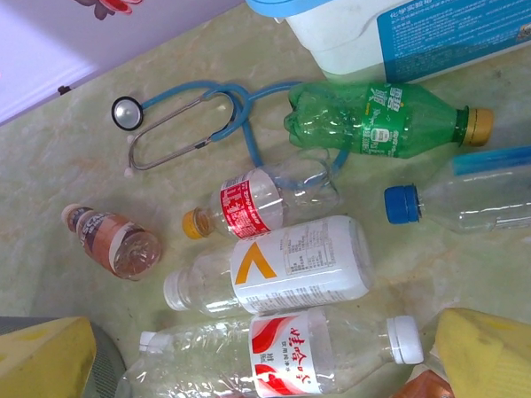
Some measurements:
Operator: To stretch a string straight from the camera to one object, which needs the shorter string, the blue stethoscope at (x=128, y=113) or the red-and-white-labelled bottle at (x=300, y=354)?
Robot: The red-and-white-labelled bottle
Operator: If the red-and-white-labelled bottle at (x=300, y=354) rolls and bumps the blue stethoscope at (x=128, y=113), does the blue stethoscope at (x=128, y=113) get pushed left or right as the camera sees it?
Robot: Left
Operator: Ignoring the half of the frame that the blue stethoscope at (x=128, y=113) is missing from, which half remains to look at, left or right?
Robot: Left
Operator: If you slide a card upward over the picture from the bottom, which of the blue stethoscope at (x=128, y=113) or the red-and-white-labelled bottle at (x=300, y=354) disappears later?
Robot: The blue stethoscope
